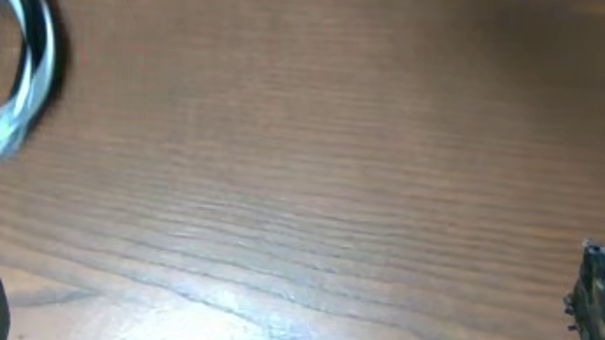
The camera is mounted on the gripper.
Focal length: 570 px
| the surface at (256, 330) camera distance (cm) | 29.8 |
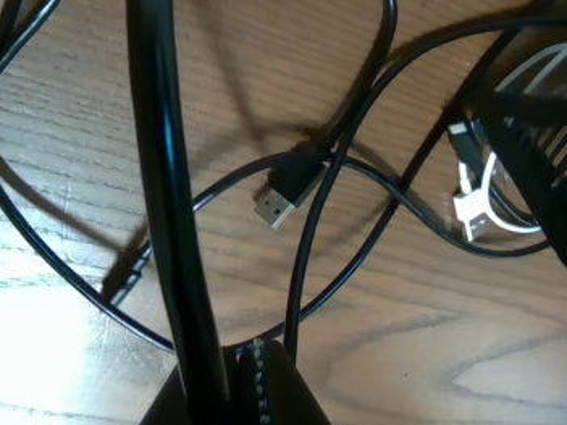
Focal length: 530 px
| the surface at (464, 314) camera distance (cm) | 31.7 |
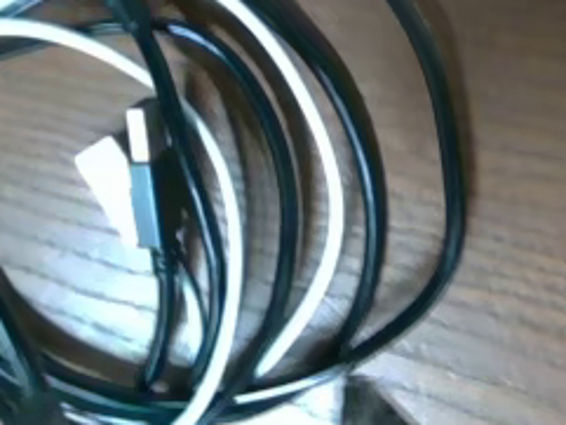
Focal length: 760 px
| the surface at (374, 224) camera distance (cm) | 18.3 |
